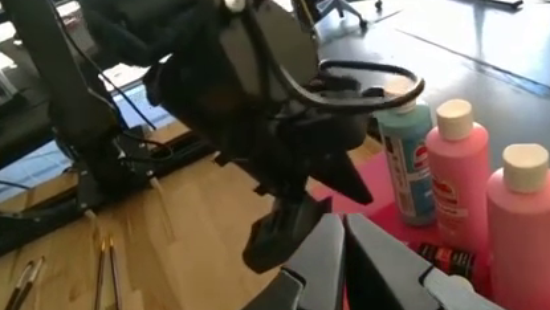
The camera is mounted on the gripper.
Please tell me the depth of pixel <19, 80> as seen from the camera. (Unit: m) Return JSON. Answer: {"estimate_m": 1.103}
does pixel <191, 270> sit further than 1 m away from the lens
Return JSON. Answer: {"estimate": false}
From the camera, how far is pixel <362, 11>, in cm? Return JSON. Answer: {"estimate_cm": 344.3}
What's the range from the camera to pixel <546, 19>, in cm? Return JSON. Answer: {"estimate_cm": 247.7}
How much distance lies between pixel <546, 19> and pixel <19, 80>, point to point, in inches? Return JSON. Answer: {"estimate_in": 107.8}
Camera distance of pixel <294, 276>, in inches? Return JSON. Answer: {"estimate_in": 2.8}
